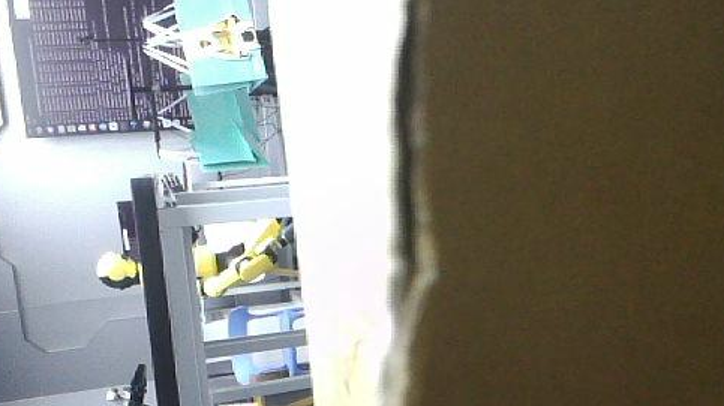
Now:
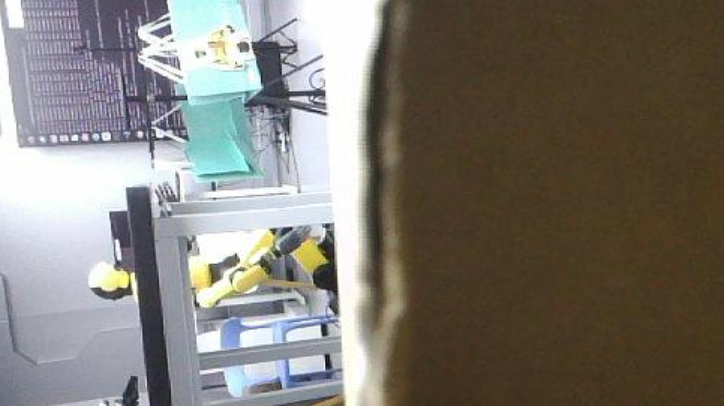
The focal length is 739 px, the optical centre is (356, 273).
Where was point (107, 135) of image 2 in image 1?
[114, 125]
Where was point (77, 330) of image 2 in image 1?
[86, 319]
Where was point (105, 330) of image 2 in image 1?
[114, 319]
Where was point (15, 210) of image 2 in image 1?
[24, 200]
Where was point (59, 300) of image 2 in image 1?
[68, 289]
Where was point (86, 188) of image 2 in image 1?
[93, 178]
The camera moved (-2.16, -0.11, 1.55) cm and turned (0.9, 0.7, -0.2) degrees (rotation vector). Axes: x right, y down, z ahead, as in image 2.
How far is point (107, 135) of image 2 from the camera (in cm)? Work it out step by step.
Match in image 1: (114, 125)
Lens distortion: small
Without the rotation = (114, 125) rotated by (-0.9, -0.7, 0.2) degrees = (105, 136)
Shift in x = 105 - 107 = -2 px, too small to triangulate
Estimated depth: about 449.0 cm
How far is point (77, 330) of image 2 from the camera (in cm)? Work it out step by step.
Match in image 1: (86, 319)
Lens distortion: small
Without the rotation = (86, 319) rotated by (-0.9, -0.7, 0.2) degrees = (75, 330)
Shift in x = 75 - 77 = -2 px, too small to triangulate
Estimated depth: about 465.7 cm
